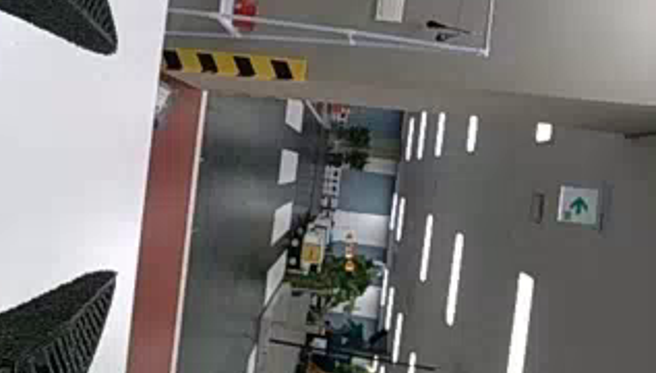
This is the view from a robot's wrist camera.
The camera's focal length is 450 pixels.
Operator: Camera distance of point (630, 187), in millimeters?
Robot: 2823 millimeters or so.
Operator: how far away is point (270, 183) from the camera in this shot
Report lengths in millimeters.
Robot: I'd estimate 6119 millimeters.
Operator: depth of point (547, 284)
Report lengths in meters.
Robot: Point (547, 284) sits about 3.79 meters away.
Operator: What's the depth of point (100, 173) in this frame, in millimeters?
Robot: It's about 483 millimeters away.
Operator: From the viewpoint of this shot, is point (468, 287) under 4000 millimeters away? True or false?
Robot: False.
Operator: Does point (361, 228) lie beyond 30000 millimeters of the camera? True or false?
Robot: False.
